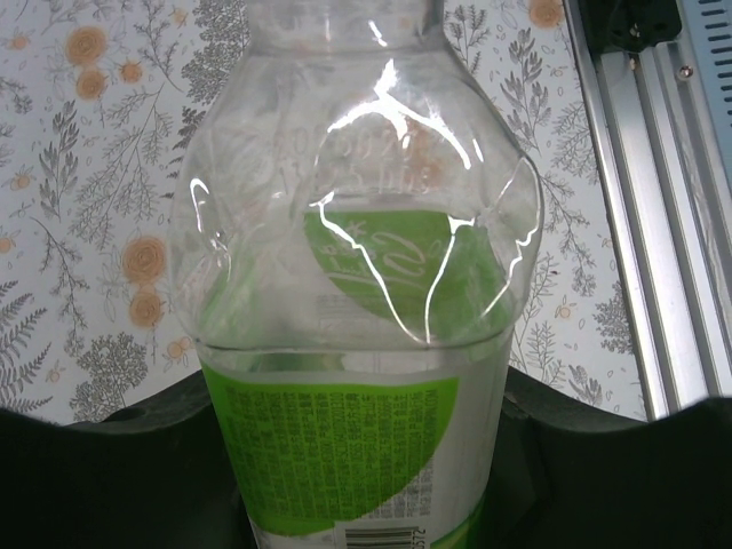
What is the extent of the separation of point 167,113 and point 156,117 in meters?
0.011

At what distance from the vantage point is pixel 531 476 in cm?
6.8

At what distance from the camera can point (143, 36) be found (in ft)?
1.331

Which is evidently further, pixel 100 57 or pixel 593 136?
pixel 100 57

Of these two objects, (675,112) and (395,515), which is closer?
(395,515)

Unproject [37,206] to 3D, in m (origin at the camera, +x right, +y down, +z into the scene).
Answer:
(-0.282, -0.060, 0.386)

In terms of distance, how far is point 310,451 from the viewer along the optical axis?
0.221 ft

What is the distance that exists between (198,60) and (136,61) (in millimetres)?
58

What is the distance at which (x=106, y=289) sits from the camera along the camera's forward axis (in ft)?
1.204

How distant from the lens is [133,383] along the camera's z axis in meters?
0.352

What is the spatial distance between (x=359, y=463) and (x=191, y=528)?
0.028 m

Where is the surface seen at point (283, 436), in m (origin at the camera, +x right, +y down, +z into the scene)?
(-0.012, 0.024, 0.067)

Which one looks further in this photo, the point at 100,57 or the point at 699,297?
the point at 100,57

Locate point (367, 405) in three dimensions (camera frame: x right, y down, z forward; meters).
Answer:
(0.001, 0.018, 0.062)

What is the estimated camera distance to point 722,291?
32.6 cm

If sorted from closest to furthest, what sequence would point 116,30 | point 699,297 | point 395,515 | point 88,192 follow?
point 395,515
point 699,297
point 88,192
point 116,30

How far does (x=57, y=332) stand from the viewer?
14.35 inches

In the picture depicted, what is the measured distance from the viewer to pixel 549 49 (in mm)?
370

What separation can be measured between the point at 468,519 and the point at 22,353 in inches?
16.17

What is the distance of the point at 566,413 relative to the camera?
2.99 inches

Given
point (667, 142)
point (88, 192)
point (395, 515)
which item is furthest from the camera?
point (88, 192)

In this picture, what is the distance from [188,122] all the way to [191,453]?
1.238 ft

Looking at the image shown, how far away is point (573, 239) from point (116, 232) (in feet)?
1.217
